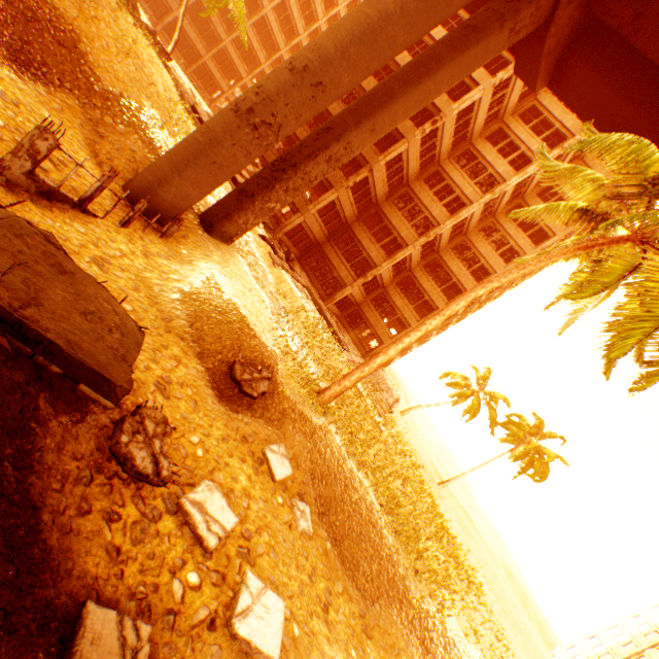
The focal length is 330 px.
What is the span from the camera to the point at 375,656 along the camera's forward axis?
7543mm

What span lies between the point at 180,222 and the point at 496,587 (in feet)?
140

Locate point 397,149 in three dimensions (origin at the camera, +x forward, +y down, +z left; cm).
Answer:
(2336, -1274, -485)

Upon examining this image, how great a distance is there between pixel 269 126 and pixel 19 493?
10.7m

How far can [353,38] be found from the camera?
373 inches

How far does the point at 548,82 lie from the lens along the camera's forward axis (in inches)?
620

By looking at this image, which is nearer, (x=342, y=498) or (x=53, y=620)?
(x=53, y=620)

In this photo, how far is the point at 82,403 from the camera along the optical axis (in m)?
4.54

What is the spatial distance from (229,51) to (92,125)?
3992 centimetres

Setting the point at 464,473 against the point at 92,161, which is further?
the point at 464,473

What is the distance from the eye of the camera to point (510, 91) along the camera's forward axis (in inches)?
963

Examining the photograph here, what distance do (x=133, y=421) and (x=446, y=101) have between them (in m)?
27.7

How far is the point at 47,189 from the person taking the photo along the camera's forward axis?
7.03m

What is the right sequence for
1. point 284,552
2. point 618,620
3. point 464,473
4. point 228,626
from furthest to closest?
point 618,620, point 464,473, point 284,552, point 228,626

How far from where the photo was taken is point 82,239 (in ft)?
24.3

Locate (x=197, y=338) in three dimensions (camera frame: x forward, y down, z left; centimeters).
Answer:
(855, 23, 343)

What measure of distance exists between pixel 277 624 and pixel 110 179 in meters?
9.76

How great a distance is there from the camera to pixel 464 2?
399 inches

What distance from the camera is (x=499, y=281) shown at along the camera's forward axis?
11031 millimetres

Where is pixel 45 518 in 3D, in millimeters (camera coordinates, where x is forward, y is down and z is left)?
(3404, 1952, 2931)

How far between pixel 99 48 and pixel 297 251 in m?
18.0

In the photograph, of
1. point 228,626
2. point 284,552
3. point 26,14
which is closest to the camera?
point 228,626

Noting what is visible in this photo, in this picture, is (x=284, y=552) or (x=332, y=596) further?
(x=332, y=596)
